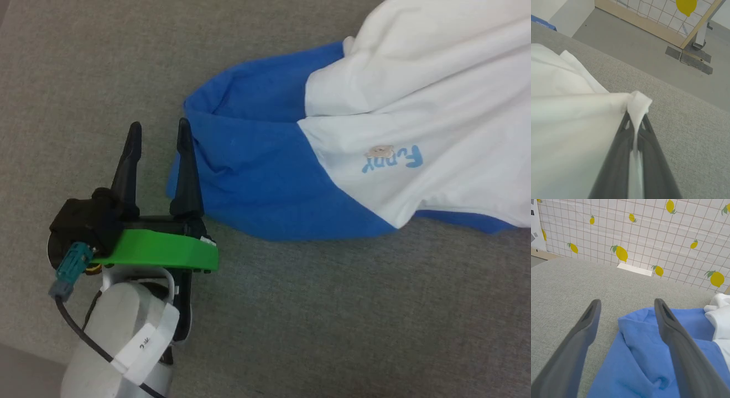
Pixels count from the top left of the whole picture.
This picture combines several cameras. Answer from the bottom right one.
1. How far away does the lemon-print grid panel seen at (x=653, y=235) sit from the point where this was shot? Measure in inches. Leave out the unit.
28.2
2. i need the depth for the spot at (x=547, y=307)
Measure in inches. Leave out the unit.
8.0
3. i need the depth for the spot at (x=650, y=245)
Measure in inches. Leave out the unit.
29.4
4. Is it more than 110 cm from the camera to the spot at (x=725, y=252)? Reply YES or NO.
NO
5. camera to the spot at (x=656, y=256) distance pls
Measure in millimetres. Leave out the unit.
777
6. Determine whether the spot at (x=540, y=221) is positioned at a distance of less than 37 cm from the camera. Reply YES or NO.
NO
